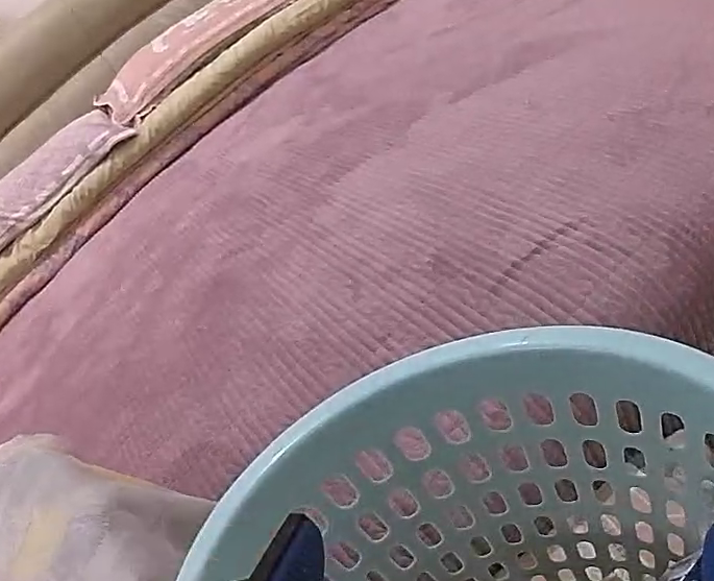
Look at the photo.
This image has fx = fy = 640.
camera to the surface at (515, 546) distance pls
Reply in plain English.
323 millimetres.
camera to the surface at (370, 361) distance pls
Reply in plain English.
574 millimetres.
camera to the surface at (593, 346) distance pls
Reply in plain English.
233 millimetres.
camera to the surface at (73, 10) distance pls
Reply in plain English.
1834 millimetres.
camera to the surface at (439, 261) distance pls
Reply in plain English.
631 millimetres.
